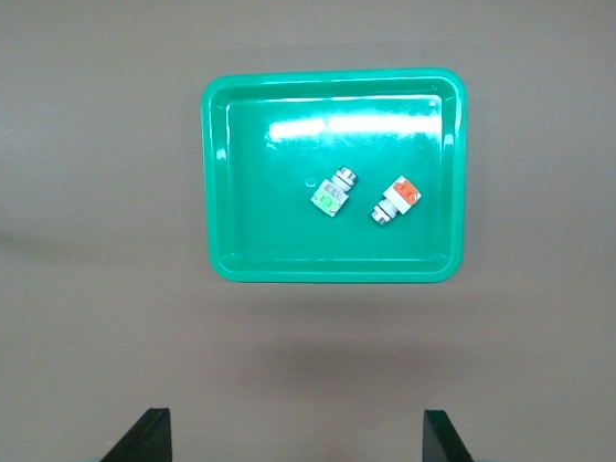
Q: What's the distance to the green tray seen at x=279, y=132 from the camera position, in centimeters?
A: 56.4cm
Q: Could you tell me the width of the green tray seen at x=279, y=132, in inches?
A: 12.9in
